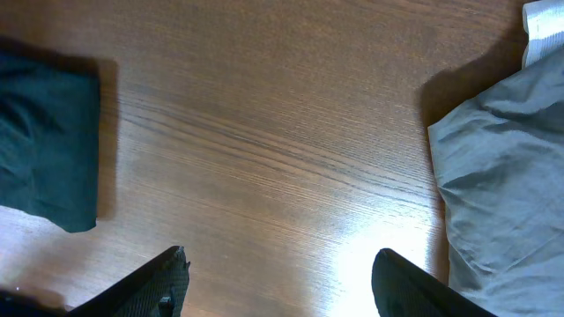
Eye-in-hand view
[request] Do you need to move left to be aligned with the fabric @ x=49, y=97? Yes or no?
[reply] yes
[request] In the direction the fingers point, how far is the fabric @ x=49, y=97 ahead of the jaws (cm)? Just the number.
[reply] 22.1
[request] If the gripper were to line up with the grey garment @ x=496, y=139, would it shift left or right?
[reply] right
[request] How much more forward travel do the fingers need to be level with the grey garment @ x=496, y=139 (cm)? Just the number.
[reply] 15.2
